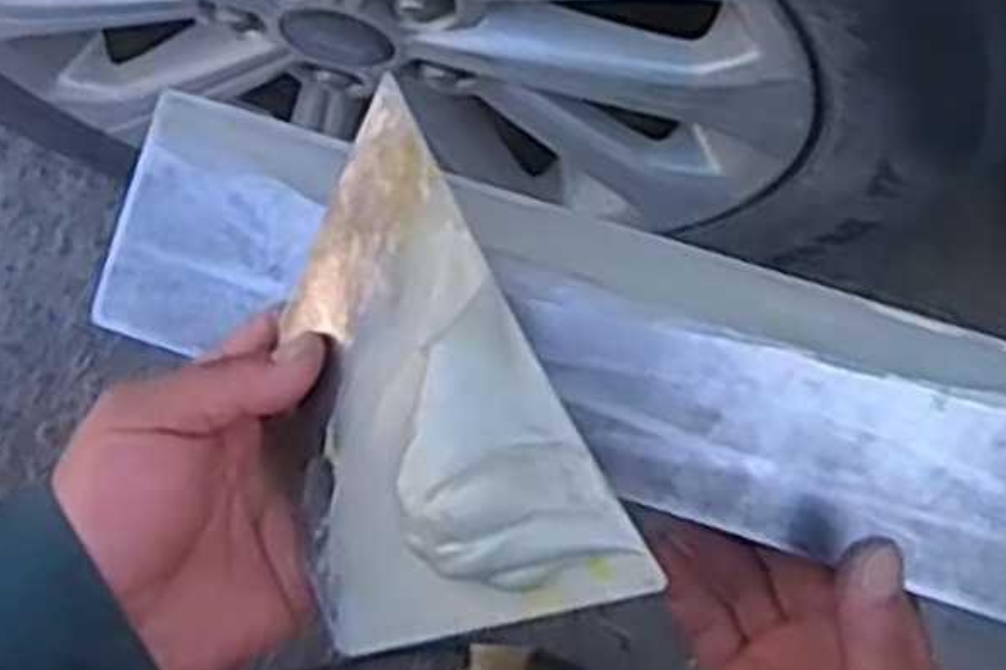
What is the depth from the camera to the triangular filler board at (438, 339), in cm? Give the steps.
Edges: (383, 80), (661, 592)
Real span across the line of sight ≈ 16.8 cm
Span in the image = sqrt((661 - 383)^2 + (592 - 80)^2) = 583 px
Focal length ≈ 1360 px
Distance = focal length * real span / span in the image = 1360 * 16.8 / 583 = 39.2 cm
